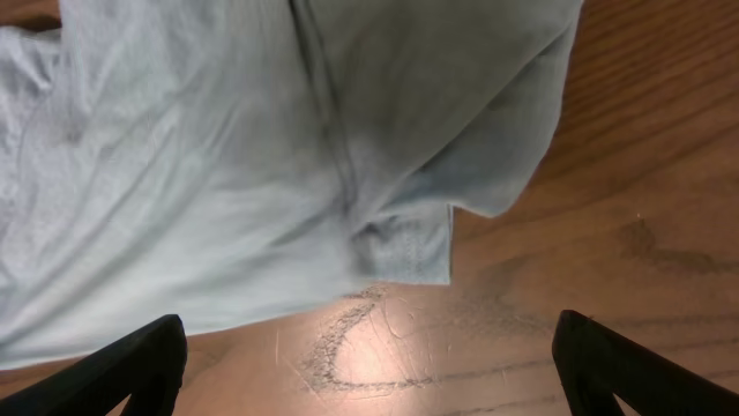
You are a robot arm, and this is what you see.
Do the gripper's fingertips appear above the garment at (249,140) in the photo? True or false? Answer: False
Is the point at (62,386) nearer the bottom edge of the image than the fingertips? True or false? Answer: True
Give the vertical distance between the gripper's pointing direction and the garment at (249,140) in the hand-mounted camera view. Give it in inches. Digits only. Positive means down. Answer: -0.9
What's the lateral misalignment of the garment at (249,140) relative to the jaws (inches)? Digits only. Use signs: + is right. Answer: -2.3
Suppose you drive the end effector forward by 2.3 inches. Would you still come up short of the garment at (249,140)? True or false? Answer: True
